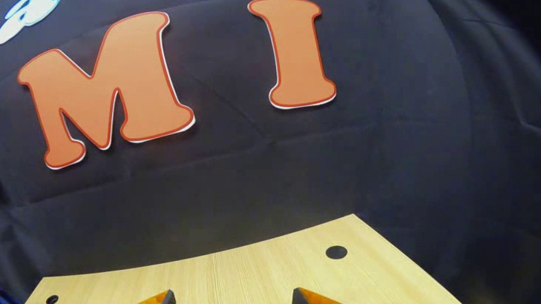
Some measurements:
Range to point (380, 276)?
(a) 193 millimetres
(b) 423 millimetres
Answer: b
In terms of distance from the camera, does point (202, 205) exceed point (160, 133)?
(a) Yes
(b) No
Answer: a
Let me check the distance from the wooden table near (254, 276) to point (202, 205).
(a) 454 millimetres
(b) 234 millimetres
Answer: b
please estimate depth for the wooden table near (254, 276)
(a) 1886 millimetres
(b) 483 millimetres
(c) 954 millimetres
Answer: b
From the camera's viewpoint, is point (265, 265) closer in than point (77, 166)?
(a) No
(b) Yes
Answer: a
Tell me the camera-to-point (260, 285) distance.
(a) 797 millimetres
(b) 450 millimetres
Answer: b
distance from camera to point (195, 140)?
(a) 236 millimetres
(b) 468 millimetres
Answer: b
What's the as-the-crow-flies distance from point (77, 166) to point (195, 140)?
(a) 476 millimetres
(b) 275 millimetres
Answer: b
